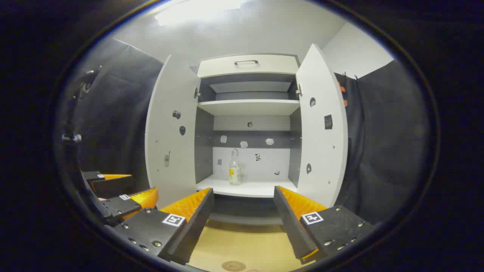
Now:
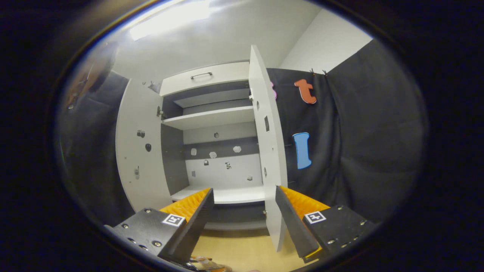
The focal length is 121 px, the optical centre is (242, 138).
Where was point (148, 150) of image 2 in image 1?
[182, 133]
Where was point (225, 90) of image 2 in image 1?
[268, 80]
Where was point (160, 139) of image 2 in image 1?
[194, 122]
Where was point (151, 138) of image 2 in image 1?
[186, 120]
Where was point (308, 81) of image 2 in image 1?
[341, 84]
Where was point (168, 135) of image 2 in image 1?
[201, 119]
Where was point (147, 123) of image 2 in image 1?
[184, 104]
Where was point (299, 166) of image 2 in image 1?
hidden
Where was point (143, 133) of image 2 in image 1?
[179, 114]
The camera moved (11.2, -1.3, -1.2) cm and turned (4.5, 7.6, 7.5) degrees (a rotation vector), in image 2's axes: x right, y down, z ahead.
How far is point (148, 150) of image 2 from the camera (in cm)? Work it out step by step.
Same point in image 1: (182, 133)
Lens distortion: too large to triangulate
Depth by eye ~ 39.1 cm
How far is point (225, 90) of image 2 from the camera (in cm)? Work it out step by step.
Same point in image 1: (268, 80)
Lens distortion: too large to triangulate
Depth by eye ~ 61.6 cm
